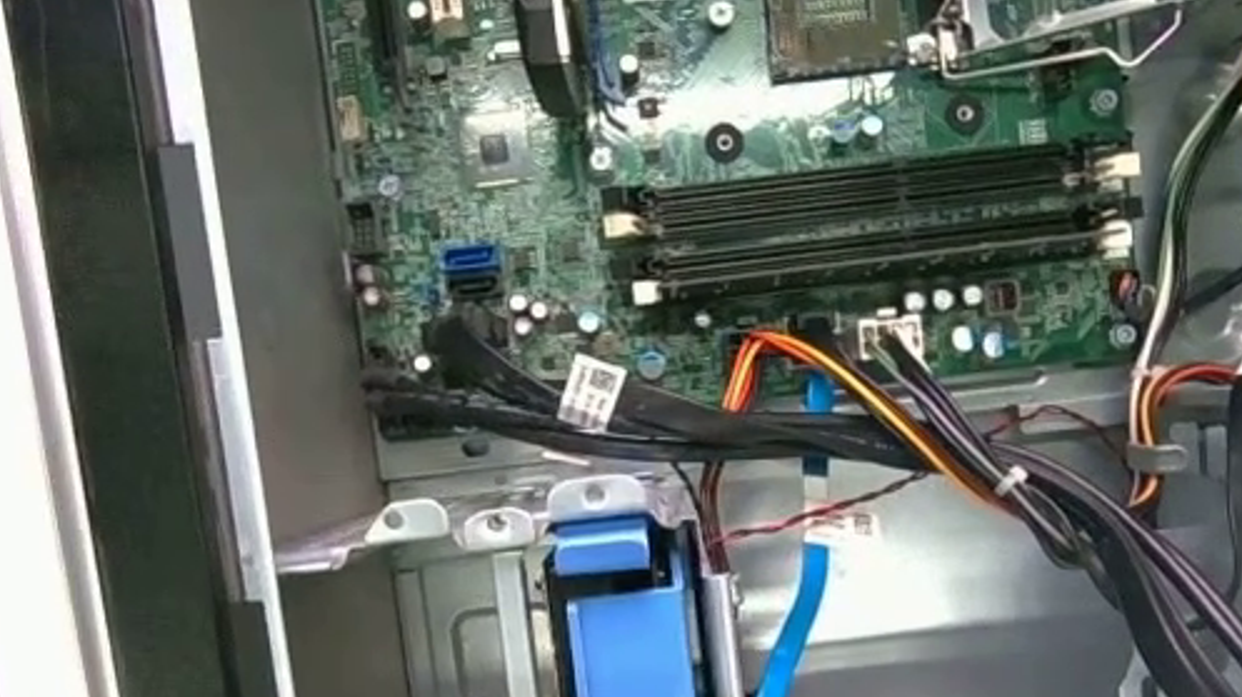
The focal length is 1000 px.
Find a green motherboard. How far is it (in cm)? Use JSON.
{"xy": [763, 116], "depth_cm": 30.7}
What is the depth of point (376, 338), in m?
0.310
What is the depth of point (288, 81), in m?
0.271
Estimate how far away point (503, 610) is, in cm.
18.1
